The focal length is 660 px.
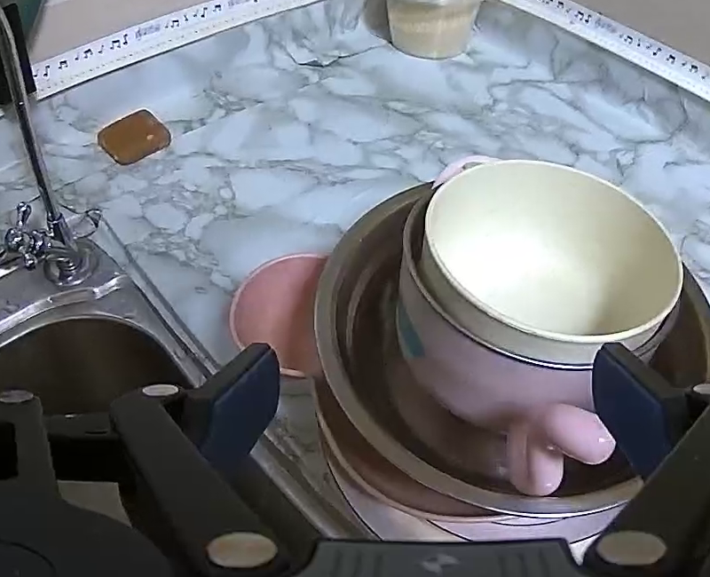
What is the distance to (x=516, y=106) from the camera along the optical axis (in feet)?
1.87

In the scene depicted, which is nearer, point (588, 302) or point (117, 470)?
point (117, 470)

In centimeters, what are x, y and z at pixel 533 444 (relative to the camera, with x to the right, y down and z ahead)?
(6.5, 5.9, 24.0)

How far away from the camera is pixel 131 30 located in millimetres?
520

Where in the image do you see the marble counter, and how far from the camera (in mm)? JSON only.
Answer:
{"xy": [303, 120], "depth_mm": 549}

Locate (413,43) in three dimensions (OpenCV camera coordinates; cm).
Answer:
(5.4, -23.9, 62.6)

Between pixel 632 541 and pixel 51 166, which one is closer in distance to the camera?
pixel 632 541

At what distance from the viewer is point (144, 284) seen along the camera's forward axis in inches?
16.46

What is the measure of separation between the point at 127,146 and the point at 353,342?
32.8cm

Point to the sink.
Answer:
(28, 385)

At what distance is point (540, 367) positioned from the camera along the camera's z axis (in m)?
0.23

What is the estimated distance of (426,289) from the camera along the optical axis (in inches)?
9.62

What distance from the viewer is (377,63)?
625 millimetres

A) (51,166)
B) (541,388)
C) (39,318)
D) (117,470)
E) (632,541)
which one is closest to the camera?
(632,541)

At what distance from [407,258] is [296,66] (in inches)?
16.39

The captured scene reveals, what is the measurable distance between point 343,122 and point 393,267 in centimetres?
28.6

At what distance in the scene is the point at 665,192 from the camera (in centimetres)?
48.2

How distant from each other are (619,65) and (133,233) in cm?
43.7

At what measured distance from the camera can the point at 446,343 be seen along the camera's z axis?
24.4 cm
